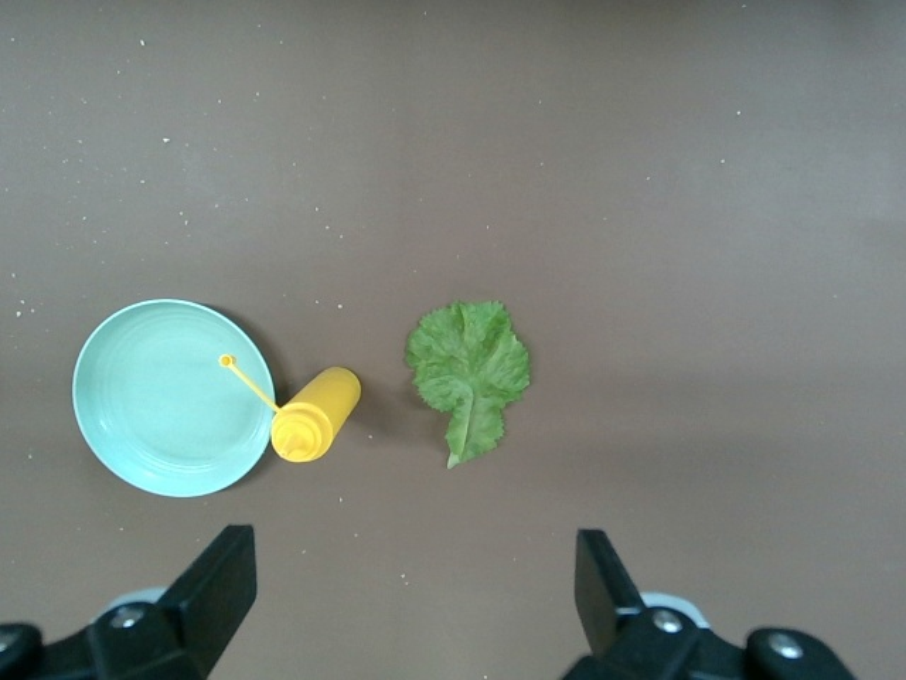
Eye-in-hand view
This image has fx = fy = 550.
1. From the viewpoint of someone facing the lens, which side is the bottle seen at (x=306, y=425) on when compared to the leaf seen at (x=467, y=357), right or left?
Right.
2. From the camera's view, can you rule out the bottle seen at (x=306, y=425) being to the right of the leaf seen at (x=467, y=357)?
Yes.
